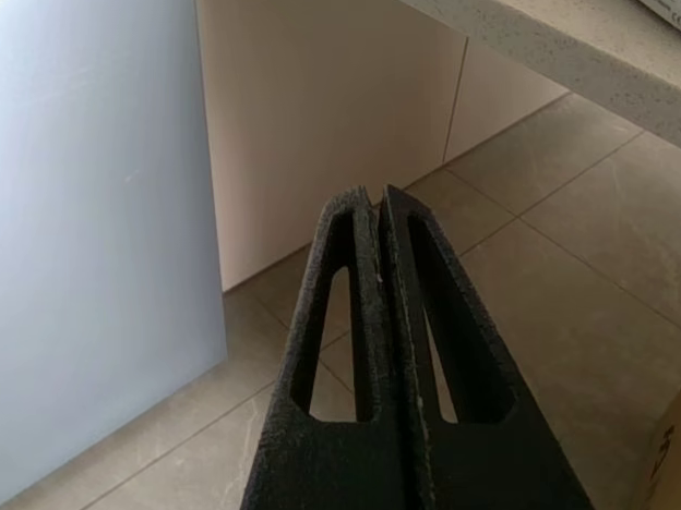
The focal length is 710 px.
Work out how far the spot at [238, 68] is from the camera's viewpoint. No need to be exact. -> 100 cm
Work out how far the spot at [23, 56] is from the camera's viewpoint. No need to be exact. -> 69 cm
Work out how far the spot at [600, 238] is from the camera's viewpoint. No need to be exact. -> 155 cm
